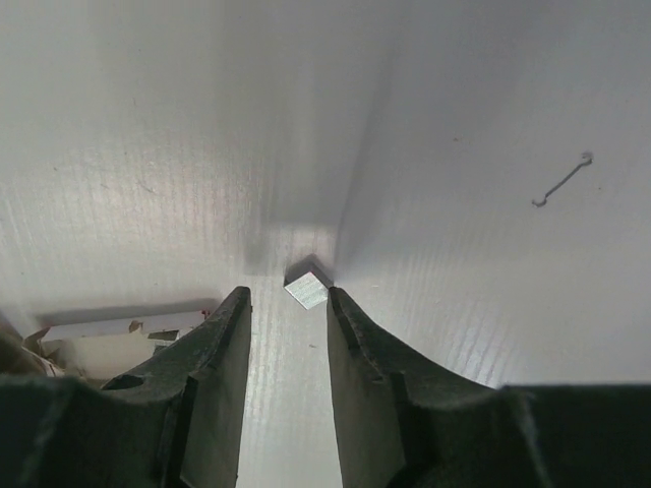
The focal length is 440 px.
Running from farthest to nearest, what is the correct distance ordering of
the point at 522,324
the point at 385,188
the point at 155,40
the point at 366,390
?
the point at 522,324 > the point at 385,188 > the point at 155,40 > the point at 366,390

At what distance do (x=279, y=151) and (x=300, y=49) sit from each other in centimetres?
2.9

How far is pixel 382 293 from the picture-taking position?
16.0 centimetres

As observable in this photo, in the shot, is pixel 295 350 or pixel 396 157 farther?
pixel 295 350

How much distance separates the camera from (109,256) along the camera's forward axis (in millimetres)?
150

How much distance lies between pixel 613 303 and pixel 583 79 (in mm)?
86

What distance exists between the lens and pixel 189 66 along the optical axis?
116mm

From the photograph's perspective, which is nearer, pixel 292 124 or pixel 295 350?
pixel 292 124

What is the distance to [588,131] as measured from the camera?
127 millimetres

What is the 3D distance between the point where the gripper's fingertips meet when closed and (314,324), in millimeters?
26

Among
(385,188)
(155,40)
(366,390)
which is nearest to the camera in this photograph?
(366,390)

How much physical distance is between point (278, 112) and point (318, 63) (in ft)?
0.06

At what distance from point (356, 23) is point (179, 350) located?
89mm

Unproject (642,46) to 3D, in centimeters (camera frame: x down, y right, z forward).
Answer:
(-5.0, 7.9, 11.5)

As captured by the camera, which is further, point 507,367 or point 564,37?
point 507,367

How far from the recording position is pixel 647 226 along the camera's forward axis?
5.71 inches

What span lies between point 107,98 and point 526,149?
0.398 ft

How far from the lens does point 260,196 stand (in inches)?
5.42

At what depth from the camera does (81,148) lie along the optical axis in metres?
0.13

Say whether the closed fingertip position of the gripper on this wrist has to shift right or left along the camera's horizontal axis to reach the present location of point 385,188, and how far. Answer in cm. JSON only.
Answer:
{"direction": "right", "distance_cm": 3.1}

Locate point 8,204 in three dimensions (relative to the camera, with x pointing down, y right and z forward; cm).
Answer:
(-1.3, -10.6, 13.8)

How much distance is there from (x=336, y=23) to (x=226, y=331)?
81 mm

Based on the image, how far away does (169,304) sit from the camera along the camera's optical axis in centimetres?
16.3

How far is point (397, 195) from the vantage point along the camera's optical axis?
0.452 feet

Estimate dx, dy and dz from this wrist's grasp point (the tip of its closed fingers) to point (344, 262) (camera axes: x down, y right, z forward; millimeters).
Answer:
(-11, 19, 3)

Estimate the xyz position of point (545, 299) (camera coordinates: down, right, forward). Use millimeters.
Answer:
(20, 78, 162)

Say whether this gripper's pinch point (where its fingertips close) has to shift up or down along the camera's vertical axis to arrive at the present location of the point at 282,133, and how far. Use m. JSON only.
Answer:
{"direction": "up", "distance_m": 0.049}
